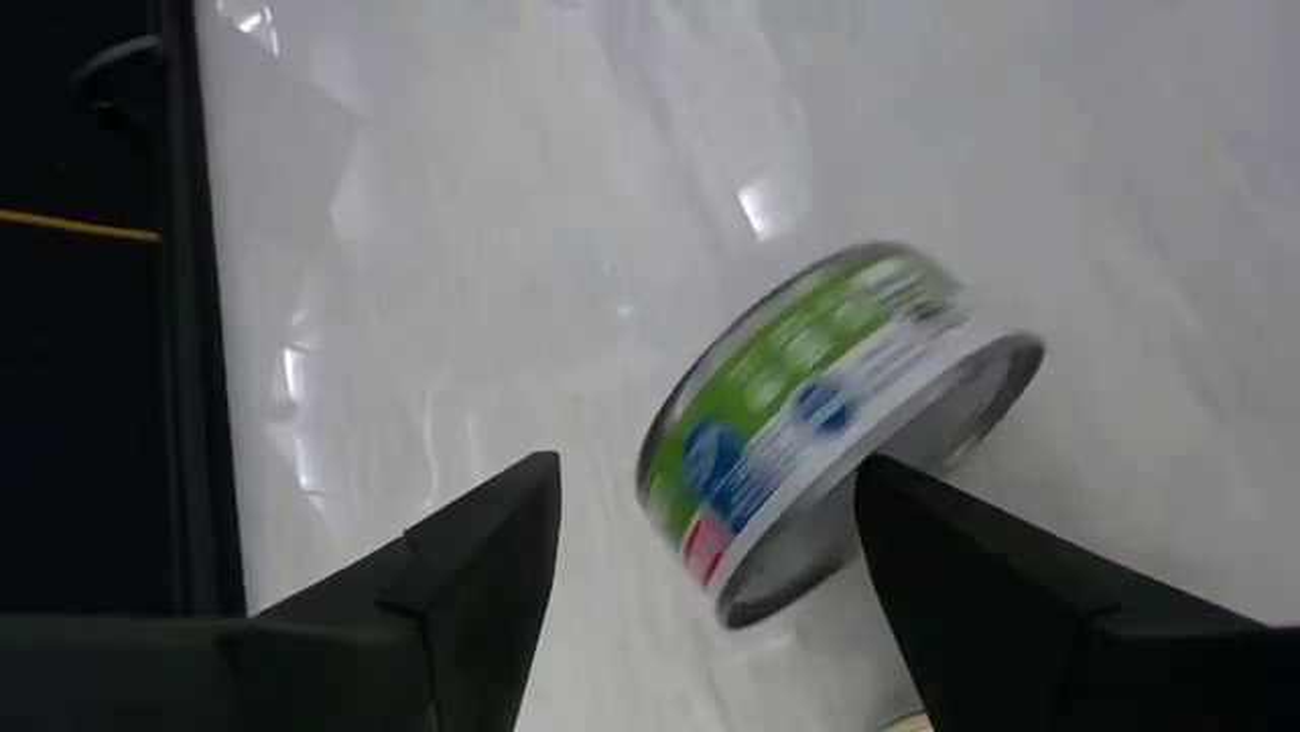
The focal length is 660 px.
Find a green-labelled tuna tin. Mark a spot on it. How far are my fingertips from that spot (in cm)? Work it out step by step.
Where the fingertips would meet: at (716, 487), depth ≈ 11.0 cm
Green-labelled tuna tin: at (864, 367), depth ≈ 10.0 cm
Forward = object depth - fingertip depth = 10.0 - 11.0 = -1.0 cm
Right of the fingertips ≈ 2.2 cm
Down from the fingertips ≈ -2.0 cm
Straight-line distance = √(forward² + right² + down²) = √((-1.0)² + 2.2² + (-2.0)²) = 3.1 cm
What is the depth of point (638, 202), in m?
0.233
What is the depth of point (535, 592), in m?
0.091
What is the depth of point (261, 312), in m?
0.322
